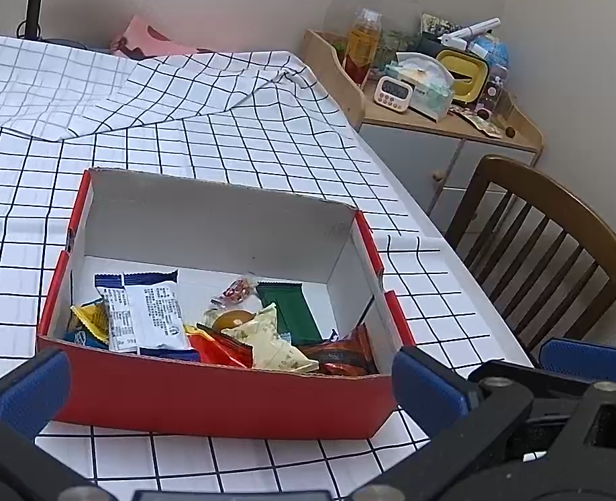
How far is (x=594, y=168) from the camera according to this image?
3.670ft

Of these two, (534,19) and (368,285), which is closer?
(368,285)

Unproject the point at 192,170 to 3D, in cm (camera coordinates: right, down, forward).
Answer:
(-16.2, -11.3, 69.2)

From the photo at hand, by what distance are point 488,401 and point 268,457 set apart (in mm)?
342

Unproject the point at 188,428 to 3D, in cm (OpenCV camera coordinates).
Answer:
(-9.1, 14.2, 37.5)

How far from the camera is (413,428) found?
0.464m

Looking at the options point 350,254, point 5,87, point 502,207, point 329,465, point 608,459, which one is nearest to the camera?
point 608,459

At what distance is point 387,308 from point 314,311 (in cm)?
12.9

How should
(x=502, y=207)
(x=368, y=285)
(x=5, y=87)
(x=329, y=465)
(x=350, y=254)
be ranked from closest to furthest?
(x=329, y=465), (x=368, y=285), (x=350, y=254), (x=5, y=87), (x=502, y=207)

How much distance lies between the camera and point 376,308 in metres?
0.457

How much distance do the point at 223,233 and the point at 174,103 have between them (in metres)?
0.428

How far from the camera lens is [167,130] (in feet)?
2.516

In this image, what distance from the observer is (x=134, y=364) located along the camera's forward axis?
0.305m

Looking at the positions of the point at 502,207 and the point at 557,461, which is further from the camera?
the point at 502,207

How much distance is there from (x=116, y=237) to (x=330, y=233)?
8.92 inches

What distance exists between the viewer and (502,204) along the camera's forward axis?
1147 millimetres

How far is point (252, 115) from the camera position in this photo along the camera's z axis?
0.897 meters

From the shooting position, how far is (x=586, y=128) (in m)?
1.129

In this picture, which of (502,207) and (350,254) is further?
(502,207)

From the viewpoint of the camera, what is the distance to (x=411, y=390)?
127 mm

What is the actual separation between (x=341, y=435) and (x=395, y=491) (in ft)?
1.245

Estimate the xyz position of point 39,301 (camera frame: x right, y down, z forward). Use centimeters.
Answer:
(-25.7, 5.1, 43.4)

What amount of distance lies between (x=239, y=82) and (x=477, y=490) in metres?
0.940
